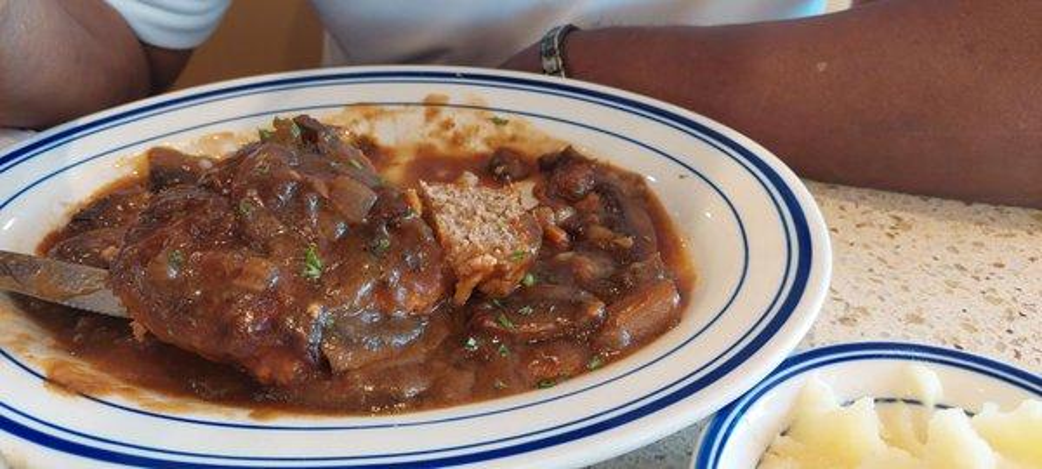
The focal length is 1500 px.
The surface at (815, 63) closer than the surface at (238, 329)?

no

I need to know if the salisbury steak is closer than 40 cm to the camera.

no

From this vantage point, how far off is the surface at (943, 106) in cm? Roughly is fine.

Depth: 68 cm.

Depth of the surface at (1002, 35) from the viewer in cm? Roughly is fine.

It's roughly 68 cm from the lens.

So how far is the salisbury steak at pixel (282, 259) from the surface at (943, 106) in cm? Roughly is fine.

About 32 cm.

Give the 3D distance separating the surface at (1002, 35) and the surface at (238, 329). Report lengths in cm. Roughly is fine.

Straight line: 38 cm.

